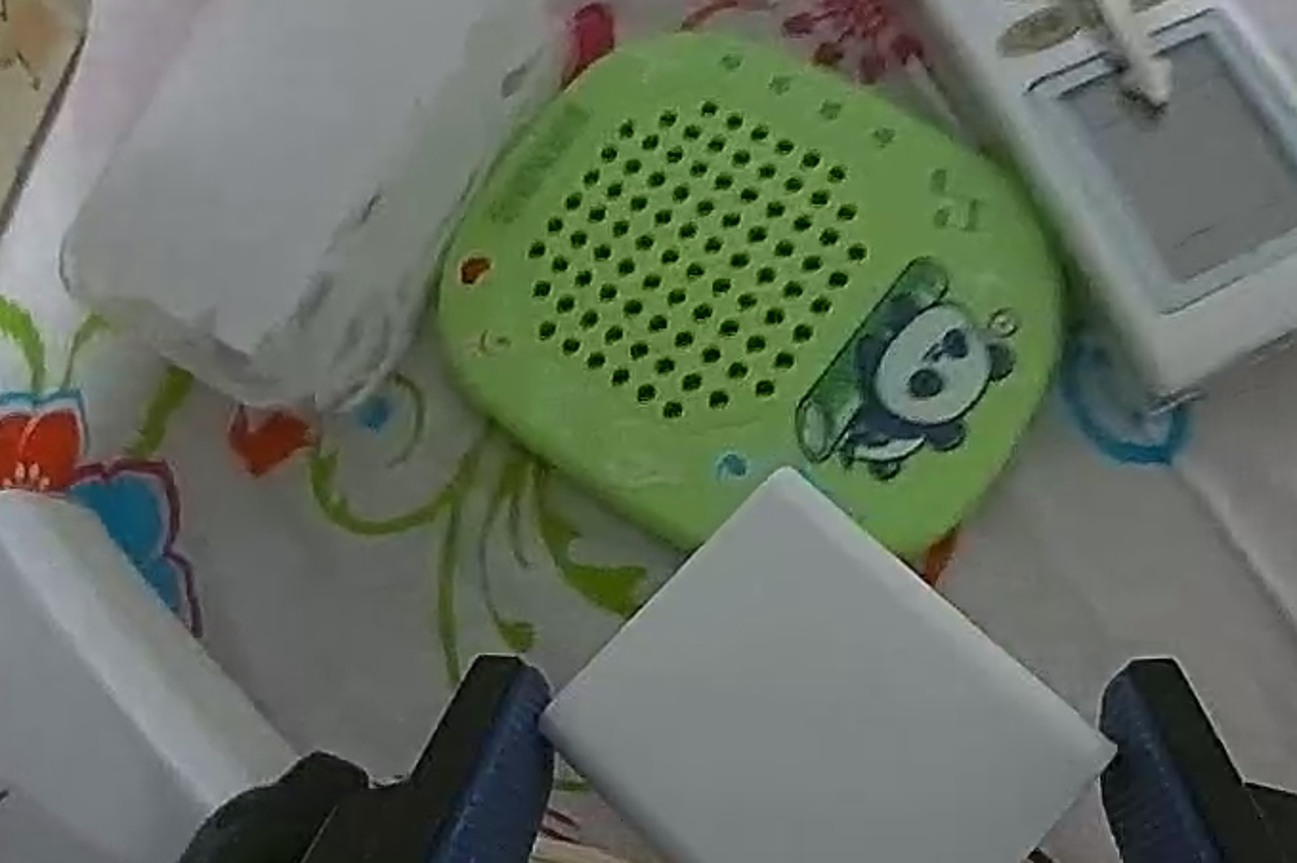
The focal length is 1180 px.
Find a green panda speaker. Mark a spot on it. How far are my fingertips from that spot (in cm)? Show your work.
Where the fingertips would meet: at (835, 710), depth ≈ 12.9 cm
Green panda speaker: at (742, 285), depth ≈ 17.0 cm
Forward = object depth - fingertip depth = 17.0 - 12.9 = 4.1 cm
Right of the fingertips ≈ -1.3 cm
Down from the fingertips ≈ -5.1 cm
Straight-line distance = sqrt(forward^2 + right^2 + down^2) = sqrt(4.1^2 + (-1.3)^2 + (-5.1)^2) = 6.7 cm
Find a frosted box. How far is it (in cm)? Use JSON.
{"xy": [321, 132], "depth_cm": 16.2}
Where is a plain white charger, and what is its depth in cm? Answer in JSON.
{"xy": [818, 724], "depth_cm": 10.9}
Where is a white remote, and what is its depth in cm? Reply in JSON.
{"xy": [1143, 151], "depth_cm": 16.1}
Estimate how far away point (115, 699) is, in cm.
11.8
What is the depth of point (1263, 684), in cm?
15.4
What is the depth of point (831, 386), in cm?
16.4
